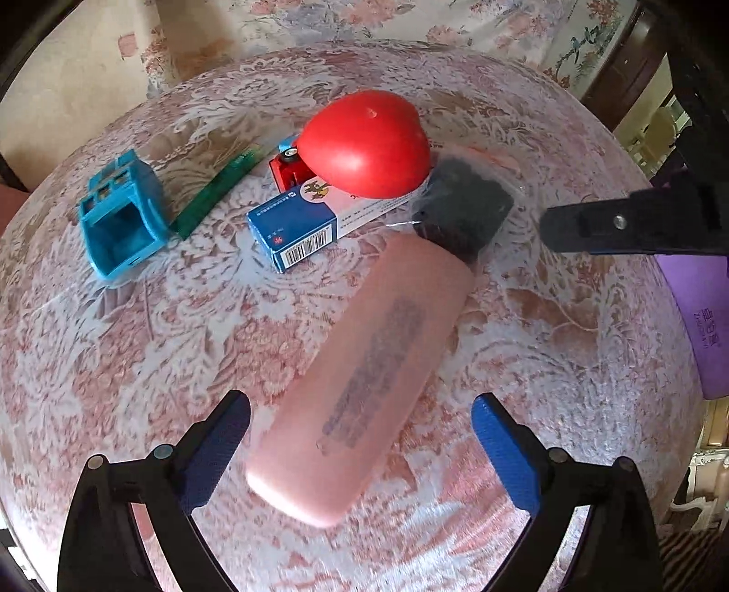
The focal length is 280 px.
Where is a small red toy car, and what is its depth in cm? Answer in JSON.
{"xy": [288, 170], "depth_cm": 14.1}
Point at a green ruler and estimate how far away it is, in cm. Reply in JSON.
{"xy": [217, 191], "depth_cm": 15.8}
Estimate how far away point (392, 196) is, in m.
0.12
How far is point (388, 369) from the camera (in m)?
0.11
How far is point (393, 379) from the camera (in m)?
0.11
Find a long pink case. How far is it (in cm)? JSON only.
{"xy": [360, 383], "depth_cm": 10.7}
